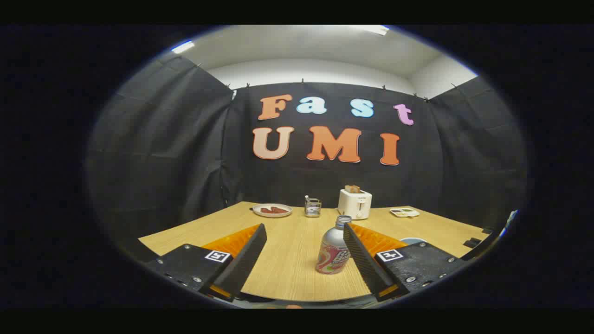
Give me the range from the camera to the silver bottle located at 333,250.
24 centimeters
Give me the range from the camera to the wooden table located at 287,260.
32 centimeters
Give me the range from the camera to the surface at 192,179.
79 centimeters
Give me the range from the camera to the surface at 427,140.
79 centimeters
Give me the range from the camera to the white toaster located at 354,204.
66 centimeters
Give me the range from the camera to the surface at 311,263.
31 centimeters
